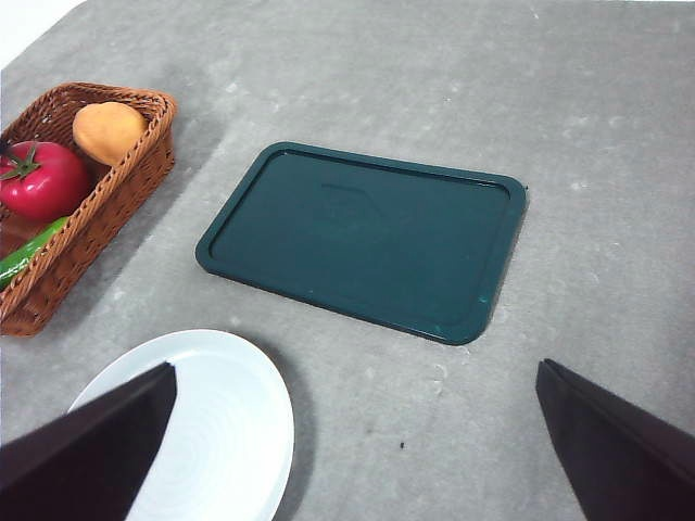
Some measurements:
From the TCP, which is closer: the pale grey plate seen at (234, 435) or the dark green tray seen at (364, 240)?
pale grey plate
What's the lateral misalignment of the green pepper relative to the jaws? Use m.
0.290 to the left
Distance from the jaw tips to the green pepper along the approach axis? Use m. Just the number.
0.309
By how much, and which way, is the woven basket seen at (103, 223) off to the side of the gripper? Use m.
0.236 to the left
